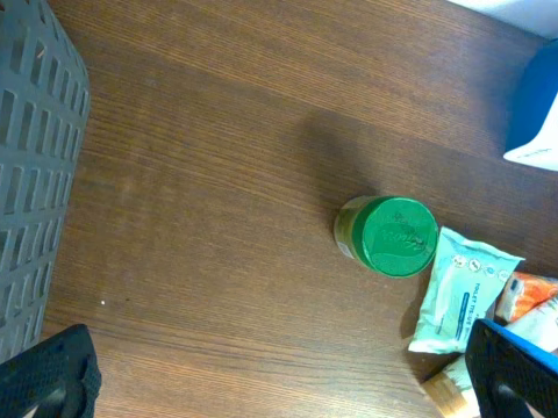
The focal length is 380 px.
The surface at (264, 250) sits 0.373 metres from the camera.
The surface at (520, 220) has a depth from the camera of 0.412 metres.
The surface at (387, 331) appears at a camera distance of 0.394 metres.
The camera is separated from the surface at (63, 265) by 0.347 metres.
